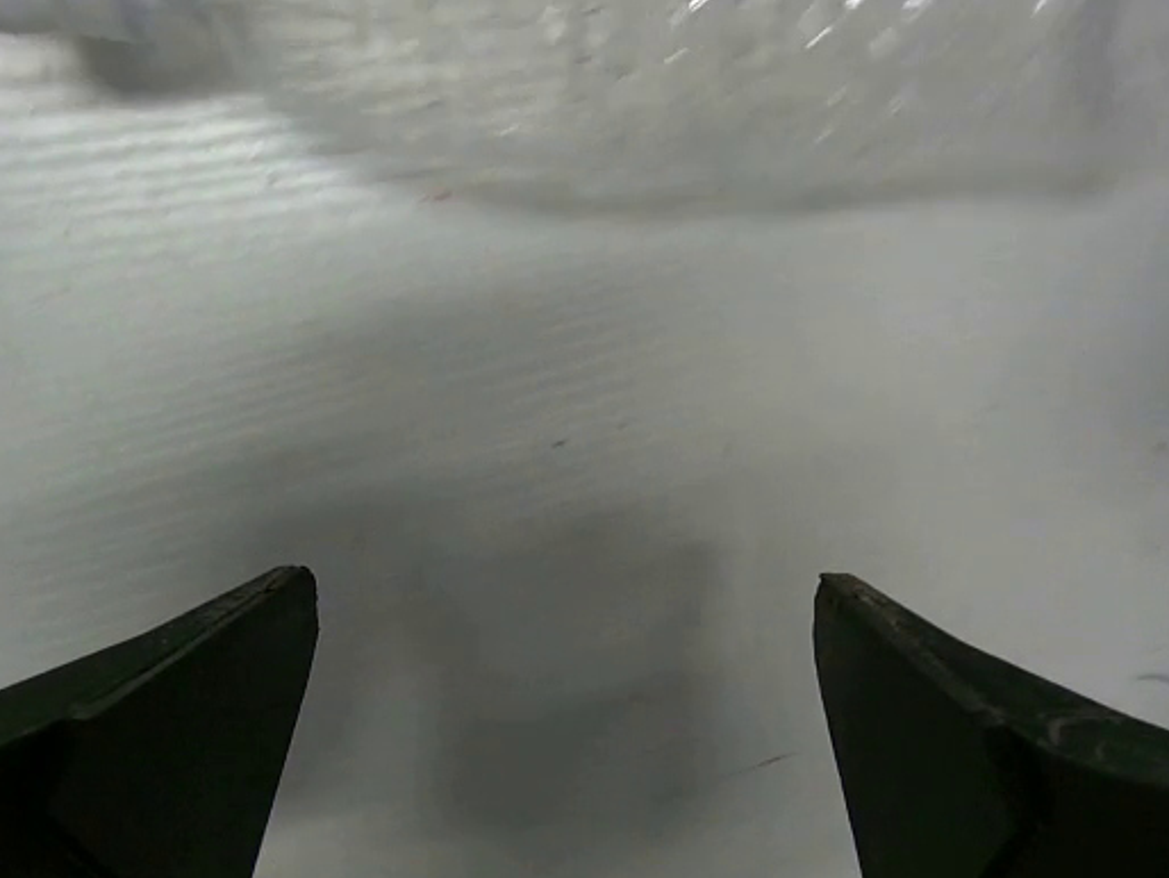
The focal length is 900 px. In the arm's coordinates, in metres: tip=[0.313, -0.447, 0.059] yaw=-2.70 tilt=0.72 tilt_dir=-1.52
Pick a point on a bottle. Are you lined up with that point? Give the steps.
Bottle: at (571, 71)
Where the gripper would land if lowered vertically: (510, 532)
Gap right in the picture ≈ 0.012 m
Gap up in the picture ≈ 0.088 m
Picture right, in the arm's axes = (cos(yaw), sin(yaw)) = (cos(-2.70), sin(-2.70)) = (-0.904, -0.427)
Picture up, in the arm's axes = (-sin(yaw), cos(yaw)) = (0.427, -0.904)
Move = gap right × picture right + gap up × picture up = 0.012 × (-0.904, -0.427) + 0.088 × (0.427, -0.904) = (0.027, -0.085) m
New position = tip + move = (0.313, -0.447) + (0.027, -0.085) = (0.340, -0.532) m
Distance to move = √(0.027² + (-0.085)²) = 0.089 m
Lined up (within 0.02 m)? 0.089 ≥ 0.02, so no
